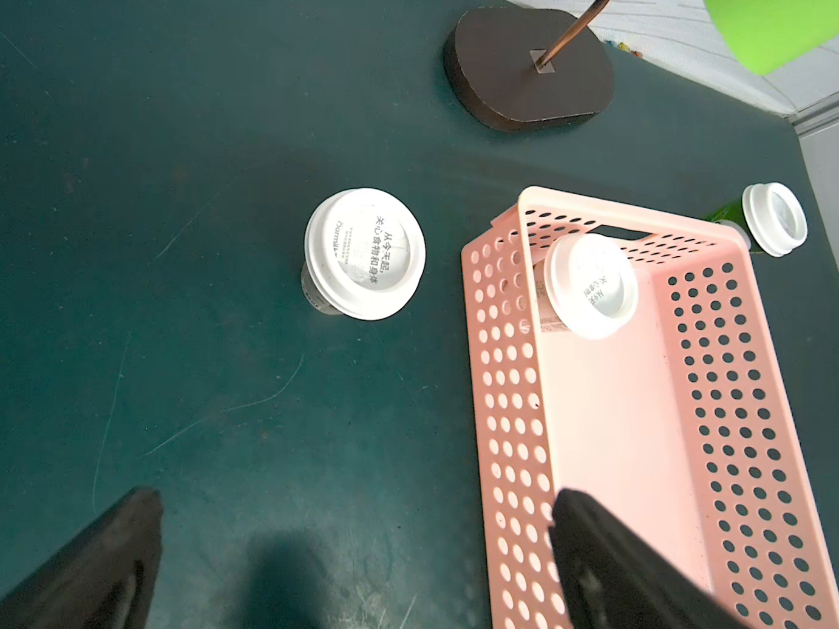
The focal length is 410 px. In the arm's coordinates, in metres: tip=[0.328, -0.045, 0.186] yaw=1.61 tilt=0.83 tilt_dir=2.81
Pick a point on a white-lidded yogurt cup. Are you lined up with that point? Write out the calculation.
White-lidded yogurt cup: at (362, 235)
Spot straight below the gripper: (254, 452)
Gap right in the picture ≈ 0.046 m
Gap up in the picture ≈ 0.114 m
Picture right, in the arm's axes = (cos(yaw), sin(yaw)) = (cos(1.61), sin(1.61)) = (-0.039, 0.999)
Picture up, in the arm's axes = (-sin(yaw), cos(yaw)) = (-0.999, -0.039)
Move = gap right × picture right + gap up × picture up = 0.046 × (-0.039, 0.999) + 0.114 × (-0.999, -0.039) = (-0.116, 0.042) m
Target = tip + move = (0.328, -0.045) + (-0.116, 0.042) = (0.212, -0.003) m
Length of the move = √((-0.116)² + 0.042²) = 0.123 m
Lined up (within 0.02 m)? 0.123 ≥ 0.02, so no
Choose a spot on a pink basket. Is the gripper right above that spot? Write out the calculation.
Pink basket: at (646, 418)
Spot straight below the gripper: (254, 452)
Gap right in the picture ≈ 0.348 m
Gap up in the picture ≈ 0.015 m
Picture right, in the arm's axes = (cos(yaw), sin(yaw)) = (cos(1.61), sin(1.61)) = (-0.039, 0.999)
Picture up, in the arm's axes = (-sin(yaw), cos(yaw)) = (-0.999, -0.039)
Move = gap right × picture right + gap up × picture up = 0.348 × (-0.039, 0.999) + 0.015 × (-0.999, -0.039) = (-0.029, 0.347) m
Target = tip + move = (0.328, -0.045) + (-0.029, 0.347) = (0.299, 0.302) m
Length of the move = √((-0.029)² + 0.347²) = 0.348 m
Lined up (within 0.02 m)? 0.348 ≥ 0.02, so no
